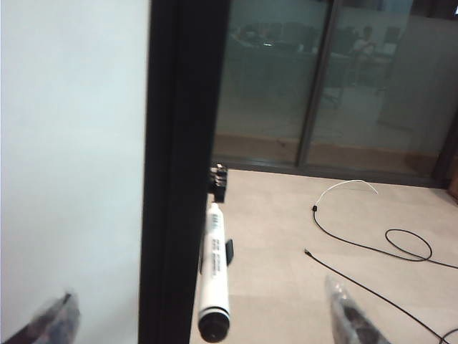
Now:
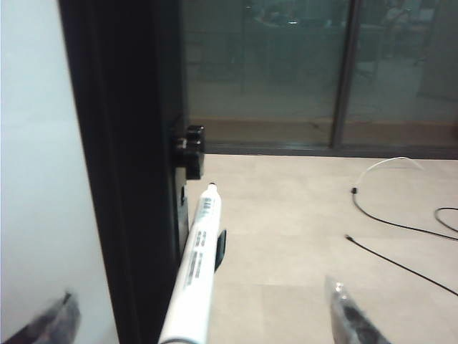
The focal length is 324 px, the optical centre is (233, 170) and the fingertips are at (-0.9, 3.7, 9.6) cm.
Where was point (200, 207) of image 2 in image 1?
[210, 221]
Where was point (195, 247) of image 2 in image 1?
[212, 250]
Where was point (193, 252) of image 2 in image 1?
[212, 254]
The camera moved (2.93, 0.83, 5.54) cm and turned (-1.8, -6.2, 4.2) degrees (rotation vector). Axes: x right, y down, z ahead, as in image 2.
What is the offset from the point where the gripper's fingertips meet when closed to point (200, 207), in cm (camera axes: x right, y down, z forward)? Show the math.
Match in image 1: (210, 221)
Lens distortion: small
With the camera's turn undone = (210, 221) rotated by (1.8, 6.2, -4.2) degrees = (249, 211)
Disparity in x = 249 − 200 = 49 px
Pixels from centre = 249 − 233 = 16 px
Depth = (focal length × move right − pixels from centre × move ahead) / disparity = (324 × 2.93 − 16 × 5.54) / 49 = (949.32 − 88.64) / 49 = 860.68 / 49 = 17.6 cm
Right of the camera = (x − centre x) × depth / focal length = (200 − 233) × 17.6 / 324 = -1.8 cm
Down from the camera = (y − centre y) × depth / focal length = (207 − 170) × 17.6 / 324 = 2.0 cm
From the fingertips = (right, down, depth) − fingertips = (-1.8, 2.0, 17.6) − (-0.9, 3.7, 9.6) = (-0.9, -1.7, 8.0) cm
Between the fingers? no
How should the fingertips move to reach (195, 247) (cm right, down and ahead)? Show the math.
Match in image 1: (212, 250)
Lens distortion: small
With the camera's turn undone = (212, 250) rotated by (1.8, 6.2, -4.2) degrees = (253, 239)
Disparity in x = 253 − 195 = 58 px
Pixels from centre = 253 − 233 = 20 px
Depth = (focal length × move right − pixels from centre × move ahead) / disparity = (324 × 2.93 − 20 × 5.54) / 58 = (949.32 − 110.8) / 58 = 838.52 / 58 = 14.5 cm
Right of the camera = (x − centre x) × depth / focal length = (195 − 233) × 14.5 / 324 = -1.7 cm
Down from the camera = (y − centre y) × depth / focal length = (247 − 170) × 14.5 / 324 = 3.4 cm
From the fingertips = (right, down, depth) − fingertips = (-1.7, 3.4, 14.5) − (-0.9, 3.7, 9.6) = (-0.8, -0.3, 4.9) cm
Between the fingers? no
